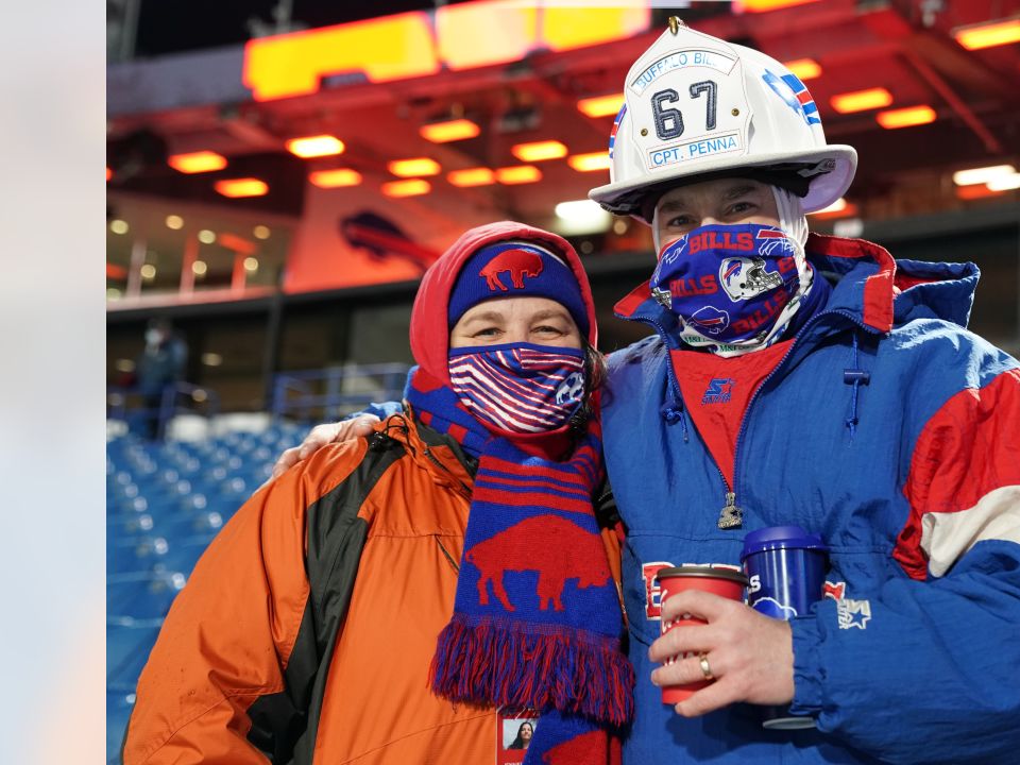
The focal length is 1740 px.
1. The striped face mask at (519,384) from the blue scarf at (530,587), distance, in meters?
about 0.24 m
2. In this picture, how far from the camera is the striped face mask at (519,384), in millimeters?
about 1994 mm
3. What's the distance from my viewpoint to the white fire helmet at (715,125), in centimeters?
about 190 cm
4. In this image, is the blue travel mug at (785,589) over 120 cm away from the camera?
yes
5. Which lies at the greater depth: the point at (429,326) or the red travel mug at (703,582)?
the point at (429,326)
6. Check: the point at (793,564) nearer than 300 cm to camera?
yes
